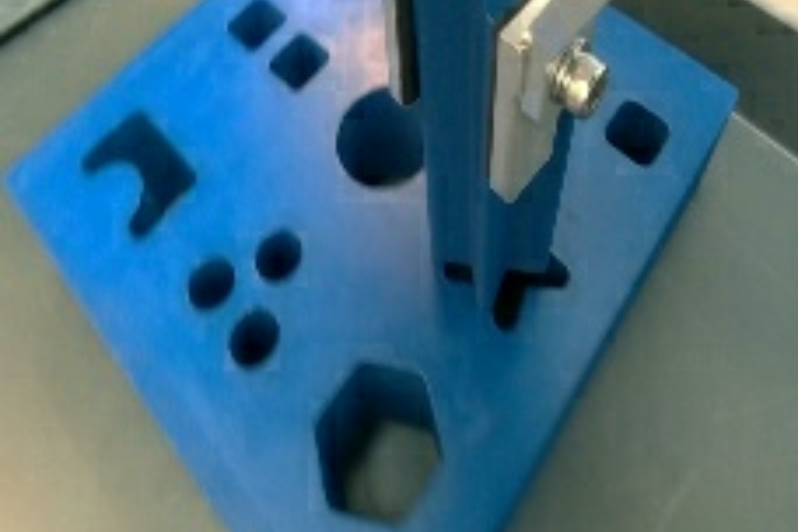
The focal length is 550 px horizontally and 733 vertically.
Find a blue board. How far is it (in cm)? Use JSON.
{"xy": [271, 306], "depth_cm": 20.0}
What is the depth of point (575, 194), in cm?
21.4
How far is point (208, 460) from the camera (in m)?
0.177
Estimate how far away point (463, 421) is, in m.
0.178
